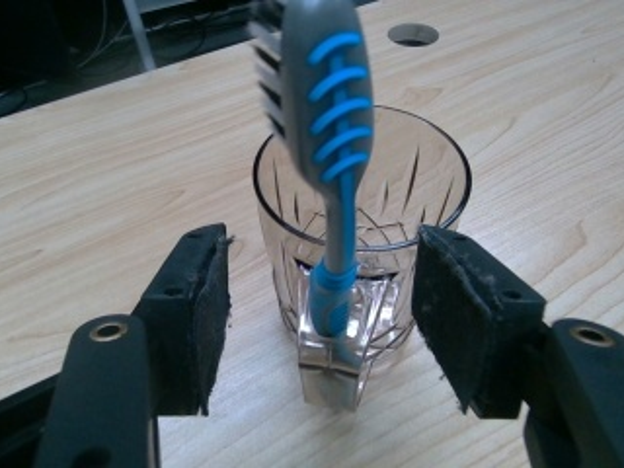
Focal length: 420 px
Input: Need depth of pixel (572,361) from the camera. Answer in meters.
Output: 0.063 m
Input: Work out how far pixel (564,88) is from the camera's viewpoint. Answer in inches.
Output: 14.3 in
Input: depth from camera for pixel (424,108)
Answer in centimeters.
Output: 34.8 cm
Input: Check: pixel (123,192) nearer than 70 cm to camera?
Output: yes
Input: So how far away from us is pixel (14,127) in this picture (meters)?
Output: 0.340 m
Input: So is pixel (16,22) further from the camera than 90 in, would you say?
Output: no
